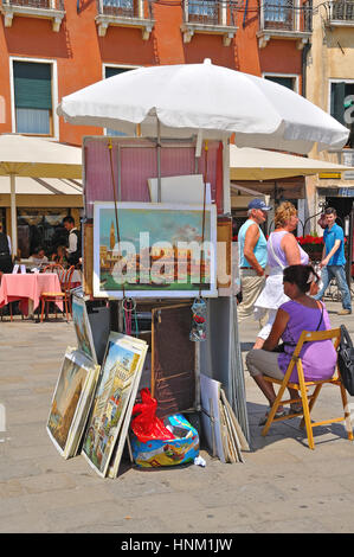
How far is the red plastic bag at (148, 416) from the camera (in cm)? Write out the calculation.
Edge pixels: (141, 389), (167, 440)
Actual size ≈ 34.2 cm
Size in the image = sqrt((167 - 141)^2 + (440 - 389)^2) = 57 px
Focal length ≈ 670 px
Depth = focal length * actual size / size in the image = 670 * 34.2 / 57 = 402.0 cm
